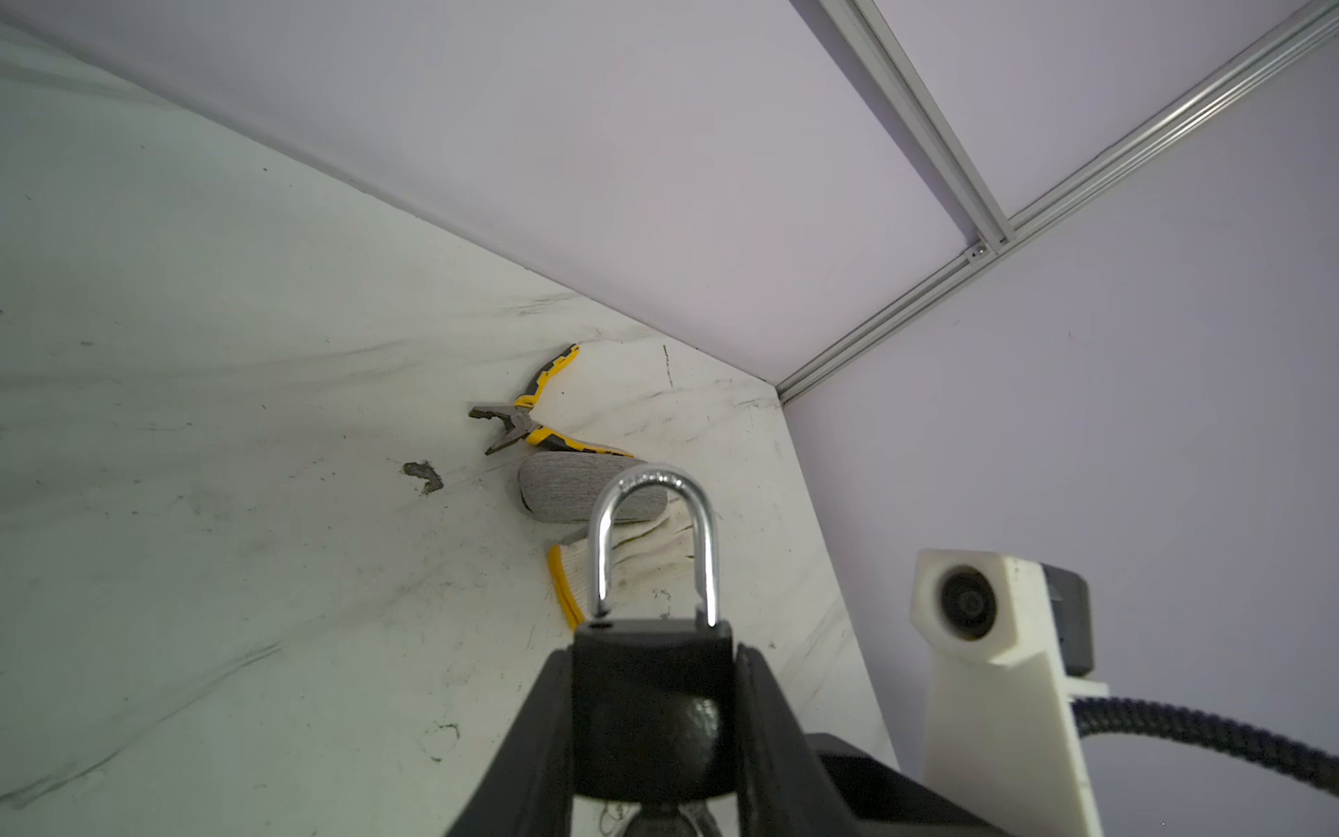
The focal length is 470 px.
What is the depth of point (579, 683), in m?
0.09
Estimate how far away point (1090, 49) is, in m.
0.47
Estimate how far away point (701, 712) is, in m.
0.09
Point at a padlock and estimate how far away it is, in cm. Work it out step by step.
Location: (653, 669)
Edge pixels: (574, 634), (731, 633)
Span in pixels = √((731 - 574)² + (634 - 633)²) = 157 px
Actual span ≈ 3.0 cm
Distance = focal length · actual span / span in pixels = 470 · 3.0 / 157 = 9.0 cm
